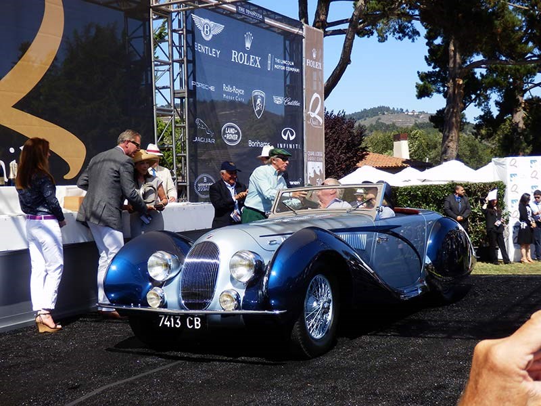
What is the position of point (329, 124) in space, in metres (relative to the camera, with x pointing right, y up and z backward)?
(2.47, 3.29, -27.20)

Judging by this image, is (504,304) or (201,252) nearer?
(201,252)

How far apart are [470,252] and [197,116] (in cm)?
692

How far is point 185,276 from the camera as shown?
5105mm

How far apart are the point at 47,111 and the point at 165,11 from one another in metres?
3.39

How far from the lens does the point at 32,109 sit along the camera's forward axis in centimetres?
1020

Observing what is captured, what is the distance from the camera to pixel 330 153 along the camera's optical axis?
26656mm

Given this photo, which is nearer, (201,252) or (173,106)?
(201,252)

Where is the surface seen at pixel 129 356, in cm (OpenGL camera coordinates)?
(-113, -122, -520)

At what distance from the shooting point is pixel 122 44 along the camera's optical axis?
466 inches

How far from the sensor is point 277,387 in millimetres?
4176

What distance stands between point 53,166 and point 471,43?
14.0 metres

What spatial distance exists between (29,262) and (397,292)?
3.71 m

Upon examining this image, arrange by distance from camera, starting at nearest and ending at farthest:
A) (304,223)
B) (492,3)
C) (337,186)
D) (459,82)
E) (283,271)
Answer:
(283,271)
(304,223)
(337,186)
(492,3)
(459,82)

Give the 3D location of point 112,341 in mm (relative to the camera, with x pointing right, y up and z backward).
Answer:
(-1404, -1229, -5789)

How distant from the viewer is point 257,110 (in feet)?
47.8

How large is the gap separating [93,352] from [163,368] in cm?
91

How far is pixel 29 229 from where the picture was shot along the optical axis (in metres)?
6.21

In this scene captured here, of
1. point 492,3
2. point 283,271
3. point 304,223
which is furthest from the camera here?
point 492,3

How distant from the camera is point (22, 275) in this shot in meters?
6.56

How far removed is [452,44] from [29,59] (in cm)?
1985

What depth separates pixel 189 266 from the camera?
511cm

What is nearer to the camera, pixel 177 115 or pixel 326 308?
pixel 326 308
